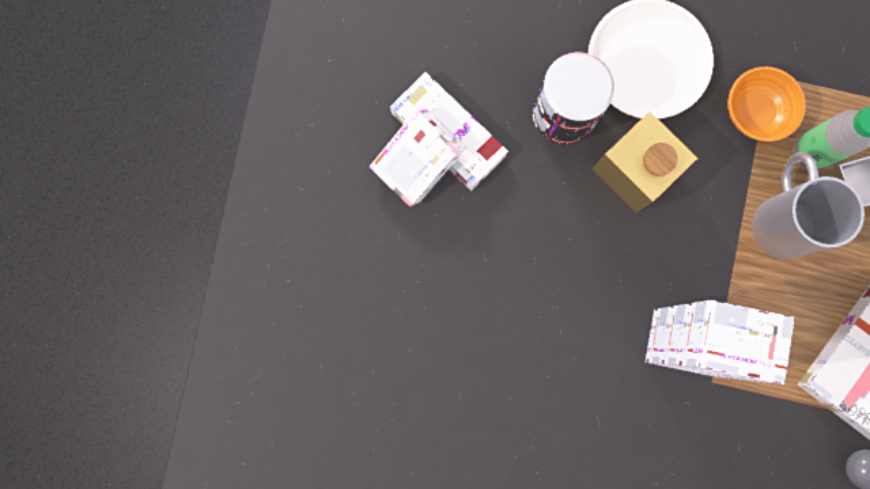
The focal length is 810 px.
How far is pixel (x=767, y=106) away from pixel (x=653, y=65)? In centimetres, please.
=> 14.2
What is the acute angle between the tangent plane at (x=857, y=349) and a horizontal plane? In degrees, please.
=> 0
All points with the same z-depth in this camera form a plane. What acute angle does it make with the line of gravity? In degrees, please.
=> 83
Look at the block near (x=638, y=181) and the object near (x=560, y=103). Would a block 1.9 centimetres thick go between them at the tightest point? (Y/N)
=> Y
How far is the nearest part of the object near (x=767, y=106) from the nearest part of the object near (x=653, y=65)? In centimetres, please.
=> 2.6
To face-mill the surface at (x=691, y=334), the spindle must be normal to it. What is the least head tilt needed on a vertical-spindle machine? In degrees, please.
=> 90
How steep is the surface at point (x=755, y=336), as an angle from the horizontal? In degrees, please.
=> 0
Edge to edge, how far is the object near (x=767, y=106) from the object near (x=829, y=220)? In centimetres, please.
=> 2.8
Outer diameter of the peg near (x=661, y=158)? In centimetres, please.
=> 3.5
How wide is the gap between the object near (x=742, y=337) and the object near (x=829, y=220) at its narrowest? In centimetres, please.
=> 9.8
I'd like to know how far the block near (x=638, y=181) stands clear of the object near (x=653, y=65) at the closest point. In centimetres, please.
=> 1.0
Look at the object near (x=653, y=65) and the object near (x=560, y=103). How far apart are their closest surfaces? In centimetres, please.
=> 0.8
